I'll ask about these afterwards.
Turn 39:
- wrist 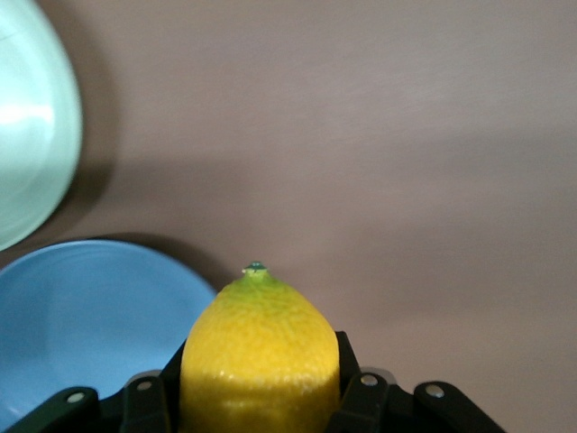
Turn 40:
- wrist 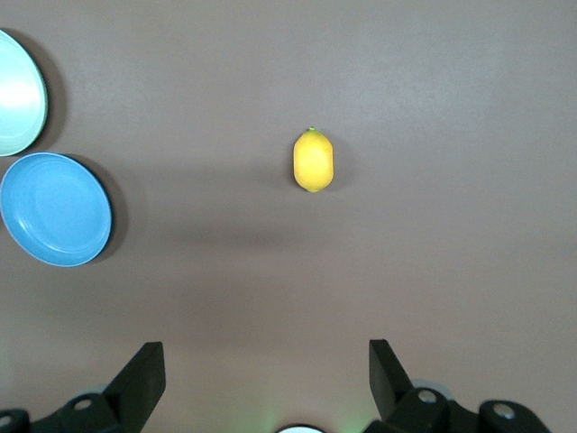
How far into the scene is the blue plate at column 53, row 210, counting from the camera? Roughly 0.607m from the viewpoint.
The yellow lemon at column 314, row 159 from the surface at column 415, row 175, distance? It comes to 0.166m.
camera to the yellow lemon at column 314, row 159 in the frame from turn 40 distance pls That's 0.472m.
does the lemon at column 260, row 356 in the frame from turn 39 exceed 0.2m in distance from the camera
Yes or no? no
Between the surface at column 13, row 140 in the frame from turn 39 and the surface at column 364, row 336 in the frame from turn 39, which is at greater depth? The surface at column 364, row 336 in the frame from turn 39 is farther.
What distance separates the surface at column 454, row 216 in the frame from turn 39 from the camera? 0.270m, roughly.
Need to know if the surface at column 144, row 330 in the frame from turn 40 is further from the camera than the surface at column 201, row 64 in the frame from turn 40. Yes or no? yes
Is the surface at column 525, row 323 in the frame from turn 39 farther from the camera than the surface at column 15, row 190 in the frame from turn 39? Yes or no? yes
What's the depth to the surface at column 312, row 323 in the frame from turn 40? 0.612m.
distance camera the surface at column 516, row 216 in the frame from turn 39 It's roughly 0.274m from the lens.
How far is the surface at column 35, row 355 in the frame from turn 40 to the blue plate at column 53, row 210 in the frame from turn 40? Looks like 0.328m.
